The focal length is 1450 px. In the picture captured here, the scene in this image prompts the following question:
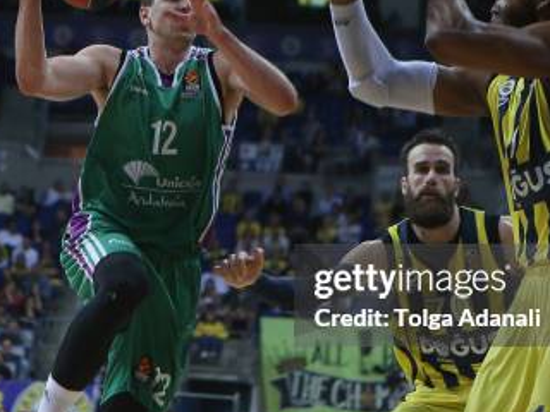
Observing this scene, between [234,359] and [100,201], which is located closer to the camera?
[100,201]

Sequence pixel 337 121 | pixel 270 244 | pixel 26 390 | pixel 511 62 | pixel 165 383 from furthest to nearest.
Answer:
pixel 337 121, pixel 270 244, pixel 26 390, pixel 165 383, pixel 511 62

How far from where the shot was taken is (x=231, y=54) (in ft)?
18.1

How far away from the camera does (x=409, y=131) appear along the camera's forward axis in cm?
2790

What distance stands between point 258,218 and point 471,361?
19.4m

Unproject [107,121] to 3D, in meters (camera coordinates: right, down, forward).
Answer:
(-0.67, -0.34, 5.81)

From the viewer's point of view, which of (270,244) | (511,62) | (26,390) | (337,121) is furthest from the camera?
(337,121)

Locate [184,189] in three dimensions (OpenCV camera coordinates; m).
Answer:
(-0.36, -0.07, 5.79)

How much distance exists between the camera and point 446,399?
5.99 m

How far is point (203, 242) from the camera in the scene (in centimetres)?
602

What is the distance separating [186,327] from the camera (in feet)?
19.1

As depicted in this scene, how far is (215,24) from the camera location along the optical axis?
17.3 ft

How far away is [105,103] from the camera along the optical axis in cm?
584

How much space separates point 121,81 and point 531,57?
2.10 metres

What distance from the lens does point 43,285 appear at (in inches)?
867

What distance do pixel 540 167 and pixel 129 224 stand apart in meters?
1.81

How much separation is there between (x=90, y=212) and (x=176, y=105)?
0.55 metres

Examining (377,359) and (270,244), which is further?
(270,244)

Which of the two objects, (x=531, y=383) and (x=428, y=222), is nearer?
(x=531, y=383)

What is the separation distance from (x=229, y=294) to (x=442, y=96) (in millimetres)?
15888

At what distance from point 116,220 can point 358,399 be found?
11.7 metres

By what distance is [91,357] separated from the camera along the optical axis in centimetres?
525

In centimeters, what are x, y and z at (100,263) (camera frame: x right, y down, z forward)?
(-65, 21, 537)
